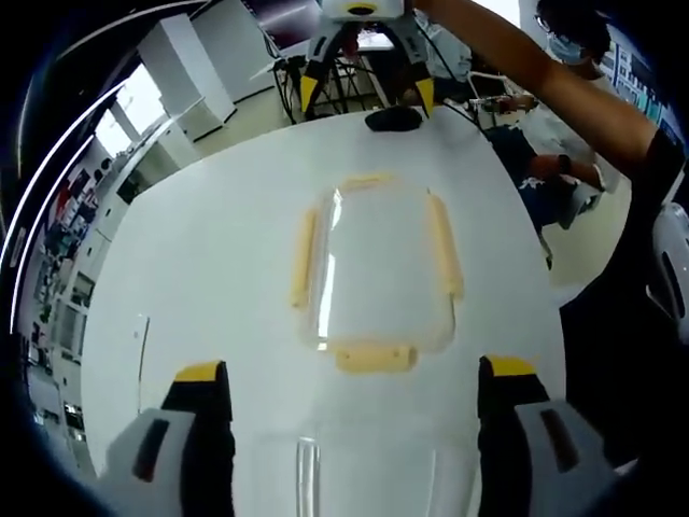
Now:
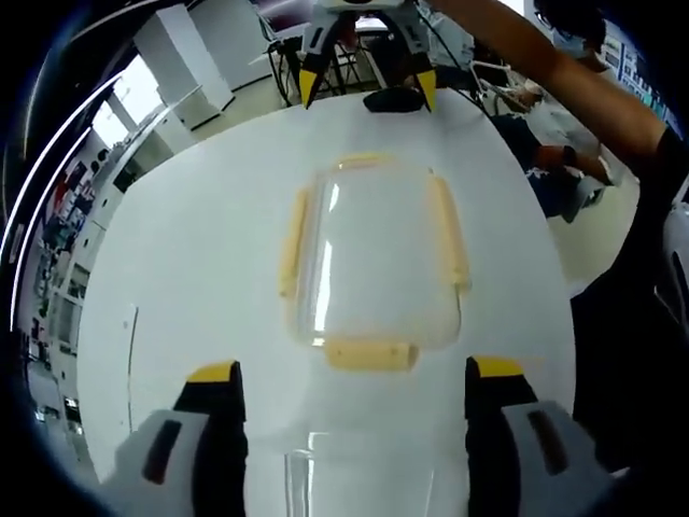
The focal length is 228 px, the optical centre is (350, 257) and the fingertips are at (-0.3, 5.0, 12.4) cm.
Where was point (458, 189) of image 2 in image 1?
[453, 206]
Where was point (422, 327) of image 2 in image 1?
[420, 333]
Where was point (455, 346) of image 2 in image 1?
[451, 349]
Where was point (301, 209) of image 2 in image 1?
[310, 229]
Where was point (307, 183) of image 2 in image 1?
[314, 204]
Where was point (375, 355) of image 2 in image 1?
[379, 358]
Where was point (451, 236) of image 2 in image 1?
[446, 251]
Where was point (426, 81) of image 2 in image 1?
[425, 91]
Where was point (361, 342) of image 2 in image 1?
[365, 346]
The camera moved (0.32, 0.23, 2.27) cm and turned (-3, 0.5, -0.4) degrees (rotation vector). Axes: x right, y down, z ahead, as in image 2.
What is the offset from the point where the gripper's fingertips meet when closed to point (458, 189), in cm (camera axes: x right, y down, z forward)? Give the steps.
In image 1: (453, 206)
Lens distortion: too large to triangulate
Depth by eye ~ 21.6 cm
Right of the camera ~ 11.5 cm
Down from the camera ~ -7.3 cm
Offset = (right, down, depth) - fingertips = (11.5, -7.3, 21.6) - (-0.3, 5.0, 12.4) = (11.8, -12.3, 9.2) cm
Would the fingertips close on that exact spot? no
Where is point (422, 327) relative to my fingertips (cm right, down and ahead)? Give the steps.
In image 1: (420, 333)
Lens distortion: small
Corrected for the turn = (420, 333) rotated by (3, -0.5, 0.4) degrees = (416, 320)
Parallax in y = 320 - 327 = -7 px, too small to triangulate
Depth by eye ~ 16.2 cm
Right of the camera ~ 5.5 cm
Down from the camera ~ 5.4 cm
Offset = (right, down, depth) - fingertips = (5.5, 5.4, 16.2) - (-0.3, 5.0, 12.4) = (5.8, 0.4, 3.8) cm
Would the fingertips close on that exact spot? no
